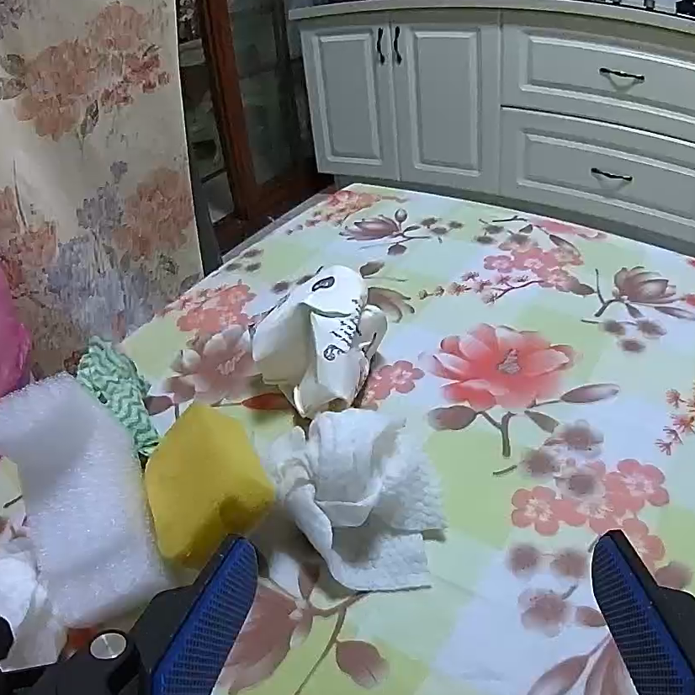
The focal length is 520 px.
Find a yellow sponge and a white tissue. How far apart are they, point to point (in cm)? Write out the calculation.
Yellow sponge: at (209, 489), depth ≈ 17.5 cm
White tissue: at (353, 485), depth ≈ 18.9 cm
Gap across the image ≈ 5.2 cm
Depth gap = 18.9 - 17.5 = 1.4 cm
Straight-line distance = √(gap across the image² + depth gap²) = √(5.2² + 1.4²) = 5.4 cm
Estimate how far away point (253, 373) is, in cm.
28.7
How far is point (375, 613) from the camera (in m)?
0.186
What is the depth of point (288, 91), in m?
1.797
